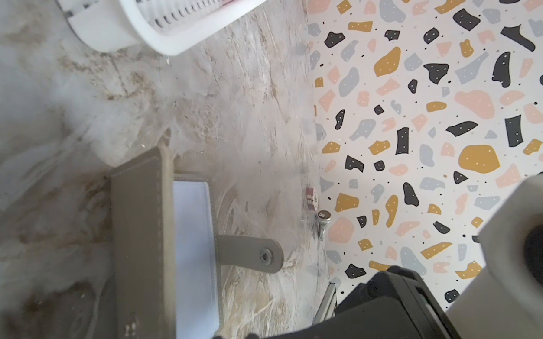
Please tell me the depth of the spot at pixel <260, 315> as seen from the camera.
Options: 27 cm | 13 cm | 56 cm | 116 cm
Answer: 27 cm
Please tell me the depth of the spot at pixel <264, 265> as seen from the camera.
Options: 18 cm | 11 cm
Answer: 18 cm
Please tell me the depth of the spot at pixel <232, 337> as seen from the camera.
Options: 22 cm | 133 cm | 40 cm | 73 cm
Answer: 22 cm
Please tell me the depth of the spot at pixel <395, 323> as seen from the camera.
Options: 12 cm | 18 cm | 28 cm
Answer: 12 cm
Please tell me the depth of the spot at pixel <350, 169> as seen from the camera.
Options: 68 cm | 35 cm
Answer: 68 cm
